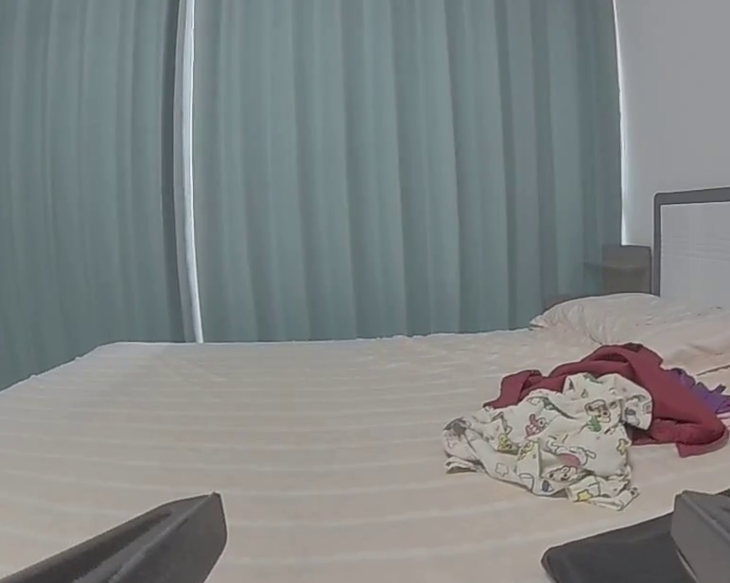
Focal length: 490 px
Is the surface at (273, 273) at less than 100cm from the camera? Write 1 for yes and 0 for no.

0

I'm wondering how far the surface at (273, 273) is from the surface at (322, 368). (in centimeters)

70.8cm

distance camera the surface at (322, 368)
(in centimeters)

132.6cm

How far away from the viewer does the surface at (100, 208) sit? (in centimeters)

190.6cm

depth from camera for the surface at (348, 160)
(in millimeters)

1862mm

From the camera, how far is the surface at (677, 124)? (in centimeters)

138.7cm

